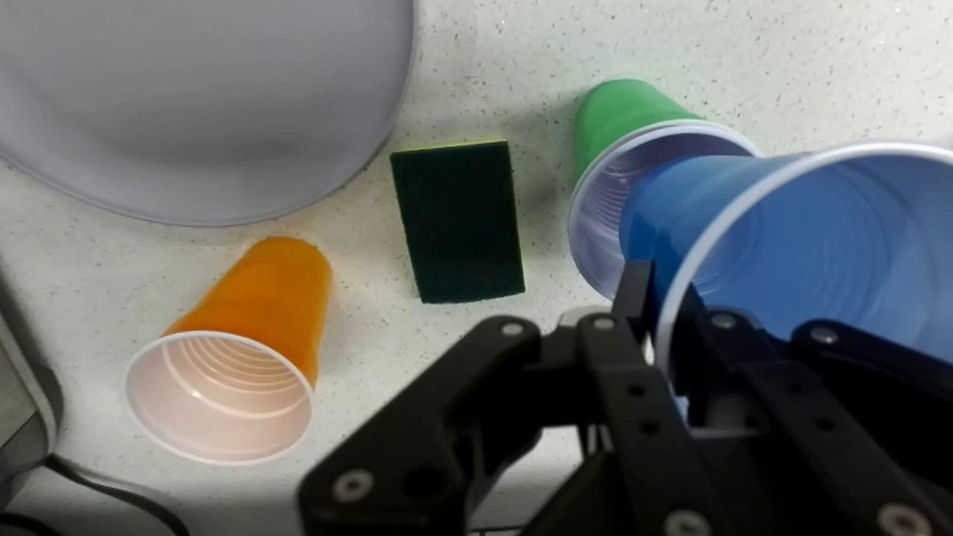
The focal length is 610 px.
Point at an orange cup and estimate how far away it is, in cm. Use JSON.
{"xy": [222, 378], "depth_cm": 35.4}
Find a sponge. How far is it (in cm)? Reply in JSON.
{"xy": [451, 179], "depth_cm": 36.7}
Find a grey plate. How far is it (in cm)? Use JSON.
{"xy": [208, 54], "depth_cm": 33.4}
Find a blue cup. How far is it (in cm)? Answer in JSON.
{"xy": [872, 235], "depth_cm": 19.0}
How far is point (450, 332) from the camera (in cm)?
44.4
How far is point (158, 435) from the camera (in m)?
0.315
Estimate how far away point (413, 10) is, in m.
0.320
